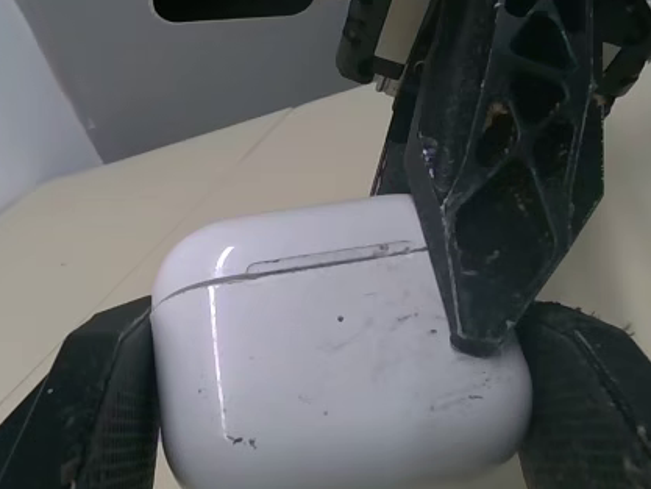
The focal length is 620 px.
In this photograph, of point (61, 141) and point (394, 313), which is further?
point (61, 141)

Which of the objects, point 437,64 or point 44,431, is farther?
point 437,64

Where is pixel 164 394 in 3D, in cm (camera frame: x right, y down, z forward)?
(-2.1, 2.0, 7.9)

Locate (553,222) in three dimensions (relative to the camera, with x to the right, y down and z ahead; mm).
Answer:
(29, -3, 80)

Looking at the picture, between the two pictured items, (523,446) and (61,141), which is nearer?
(523,446)

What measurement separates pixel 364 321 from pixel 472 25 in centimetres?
4.4

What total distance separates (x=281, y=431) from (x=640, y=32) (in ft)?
0.315

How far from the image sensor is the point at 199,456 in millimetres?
73

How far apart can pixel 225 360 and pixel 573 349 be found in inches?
1.65

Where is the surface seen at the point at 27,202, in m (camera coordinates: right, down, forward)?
(-0.367, -0.052, 0.734)

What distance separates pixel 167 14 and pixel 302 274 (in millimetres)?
75

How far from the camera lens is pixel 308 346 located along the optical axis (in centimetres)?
7.7

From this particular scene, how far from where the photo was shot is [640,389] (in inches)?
2.67

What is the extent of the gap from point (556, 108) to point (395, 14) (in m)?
0.048

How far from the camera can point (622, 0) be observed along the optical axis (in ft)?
0.365

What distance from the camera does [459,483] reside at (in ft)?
0.261

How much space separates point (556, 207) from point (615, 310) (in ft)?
0.412

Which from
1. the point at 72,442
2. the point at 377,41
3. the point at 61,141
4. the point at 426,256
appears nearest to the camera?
the point at 72,442

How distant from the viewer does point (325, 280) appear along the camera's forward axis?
0.082m

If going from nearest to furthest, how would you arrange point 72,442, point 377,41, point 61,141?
point 72,442 < point 377,41 < point 61,141

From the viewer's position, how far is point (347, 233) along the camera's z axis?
8.6 centimetres

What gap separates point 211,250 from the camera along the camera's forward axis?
0.085 meters

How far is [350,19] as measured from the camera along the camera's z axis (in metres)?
0.125
